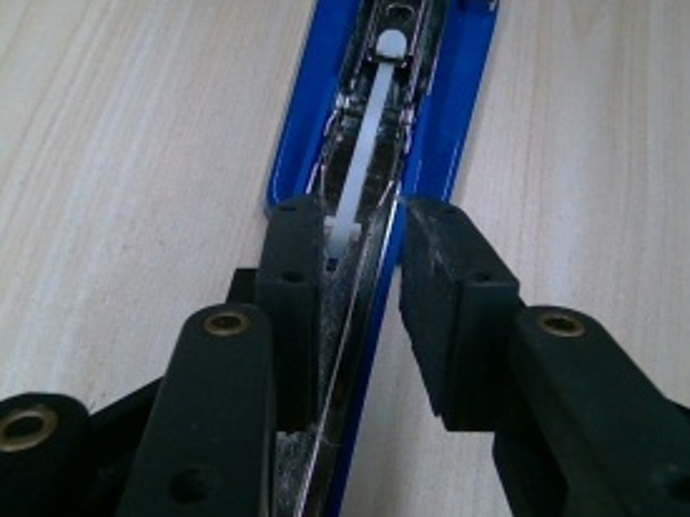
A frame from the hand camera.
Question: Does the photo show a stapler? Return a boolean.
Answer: True

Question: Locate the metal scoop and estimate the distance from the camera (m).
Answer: I don't see any metal scoop in this image.

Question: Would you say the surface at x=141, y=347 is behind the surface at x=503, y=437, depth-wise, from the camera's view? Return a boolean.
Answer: True

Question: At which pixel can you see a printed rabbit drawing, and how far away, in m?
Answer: I can't answer that: there isn't a printed rabbit drawing in the photo.

